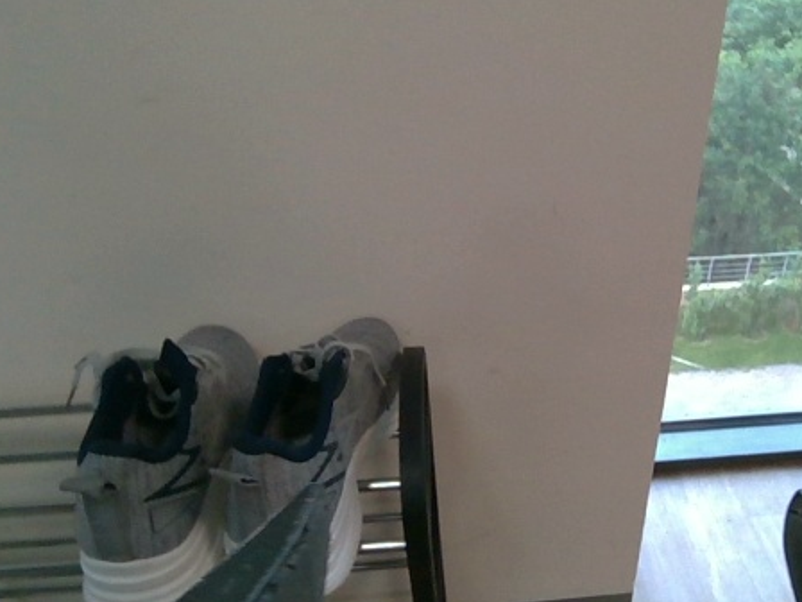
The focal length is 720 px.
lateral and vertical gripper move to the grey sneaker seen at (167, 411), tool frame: left 23.0 cm, down 20.5 cm
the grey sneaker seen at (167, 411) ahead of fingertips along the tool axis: 31.5 cm
